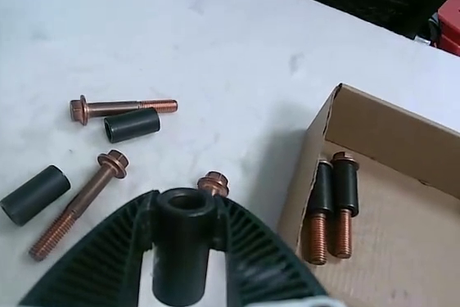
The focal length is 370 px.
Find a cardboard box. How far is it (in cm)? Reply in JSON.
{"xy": [399, 279], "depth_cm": 23.8}
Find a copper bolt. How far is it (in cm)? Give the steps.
Location: (113, 162)
Edge pixels: (29, 250), (122, 154)
Size in pixels = sqrt((122 - 29)**2 + (250 - 154)**2) = 134 px
True size ~ 7.5 cm
Depth = focal length * true size / size in pixels = 370 * 7.5 / 134 = 20.7 cm
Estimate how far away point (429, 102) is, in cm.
37.2
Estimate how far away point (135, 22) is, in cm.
36.0
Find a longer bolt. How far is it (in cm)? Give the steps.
Location: (346, 168)
Edge pixels: (345, 152), (347, 258)
Size in pixels = sqrt((347 - 345)**2 + (258 - 152)**2) = 106 px
True size ~ 7.4 cm
Depth = focal length * true size / size in pixels = 370 * 7.4 / 106 = 25.8 cm
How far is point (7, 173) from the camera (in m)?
0.23
